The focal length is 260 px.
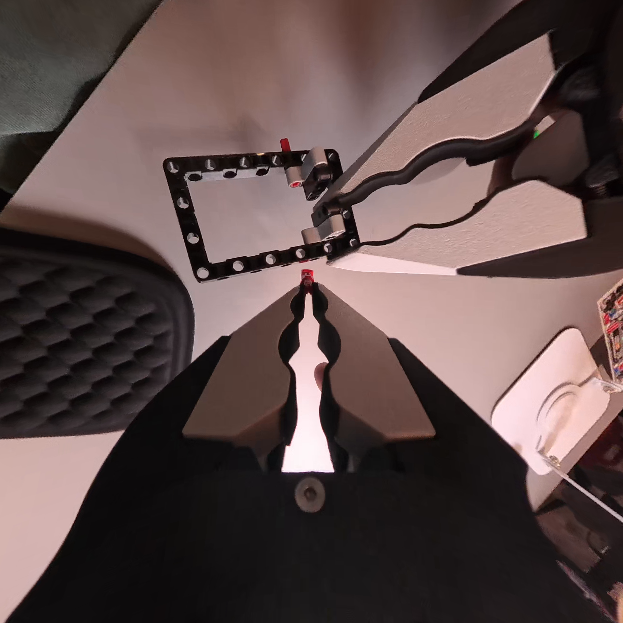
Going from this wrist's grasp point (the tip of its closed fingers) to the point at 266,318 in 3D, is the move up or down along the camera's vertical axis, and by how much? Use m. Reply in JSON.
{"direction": "down", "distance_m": 0.017}

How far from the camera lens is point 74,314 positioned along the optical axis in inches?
6.06

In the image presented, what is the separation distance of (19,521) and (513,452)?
1.723ft

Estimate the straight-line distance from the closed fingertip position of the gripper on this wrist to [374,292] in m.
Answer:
0.101

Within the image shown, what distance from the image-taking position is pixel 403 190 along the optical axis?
217mm

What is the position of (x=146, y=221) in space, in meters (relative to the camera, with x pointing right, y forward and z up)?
(-0.107, 0.168, 0.058)

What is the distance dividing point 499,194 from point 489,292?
0.217 metres

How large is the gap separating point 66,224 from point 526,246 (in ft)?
0.776

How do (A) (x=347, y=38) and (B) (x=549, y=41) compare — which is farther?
(A) (x=347, y=38)

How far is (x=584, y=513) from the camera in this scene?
1.494 meters

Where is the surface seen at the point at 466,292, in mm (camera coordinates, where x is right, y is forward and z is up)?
(159, 268, 20)

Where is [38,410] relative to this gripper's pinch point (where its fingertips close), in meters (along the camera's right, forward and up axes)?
(-0.169, 0.008, -0.076)

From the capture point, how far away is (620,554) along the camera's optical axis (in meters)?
1.146

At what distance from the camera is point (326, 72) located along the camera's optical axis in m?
0.176

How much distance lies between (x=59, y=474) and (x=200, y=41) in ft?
1.008

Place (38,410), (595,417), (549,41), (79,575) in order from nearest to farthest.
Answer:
(79,575) < (549,41) < (38,410) < (595,417)

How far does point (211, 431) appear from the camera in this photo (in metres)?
0.064

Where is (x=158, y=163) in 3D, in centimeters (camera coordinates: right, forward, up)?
(-9.5, 16.2, 9.2)

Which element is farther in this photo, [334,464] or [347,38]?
[334,464]

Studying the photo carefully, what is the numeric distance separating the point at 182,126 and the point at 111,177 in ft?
0.174

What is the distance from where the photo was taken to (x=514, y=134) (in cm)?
9.4

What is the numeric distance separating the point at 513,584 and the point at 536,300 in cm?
35.6

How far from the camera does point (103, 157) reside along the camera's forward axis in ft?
0.502

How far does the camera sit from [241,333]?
0.319ft

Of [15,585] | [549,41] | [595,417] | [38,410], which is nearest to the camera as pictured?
[549,41]

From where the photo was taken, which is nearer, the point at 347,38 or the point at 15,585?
the point at 347,38

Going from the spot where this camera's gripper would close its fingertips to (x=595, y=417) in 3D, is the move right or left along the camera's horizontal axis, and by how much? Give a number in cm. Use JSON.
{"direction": "right", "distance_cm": 45.4}
